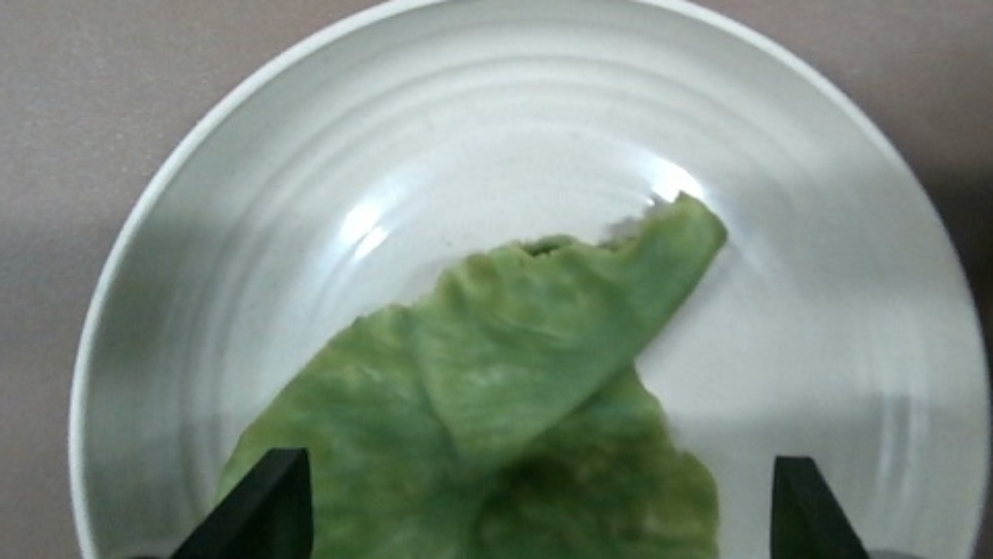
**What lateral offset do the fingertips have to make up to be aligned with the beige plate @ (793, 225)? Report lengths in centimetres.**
That's 5.6 cm to the right.

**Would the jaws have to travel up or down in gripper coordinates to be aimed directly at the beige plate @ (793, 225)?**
You'd move up.

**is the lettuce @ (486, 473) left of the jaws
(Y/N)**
Y.

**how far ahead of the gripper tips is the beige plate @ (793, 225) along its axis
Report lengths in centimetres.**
Something like 2.1 cm.

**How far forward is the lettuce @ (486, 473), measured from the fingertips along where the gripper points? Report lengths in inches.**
0.5 in forward.

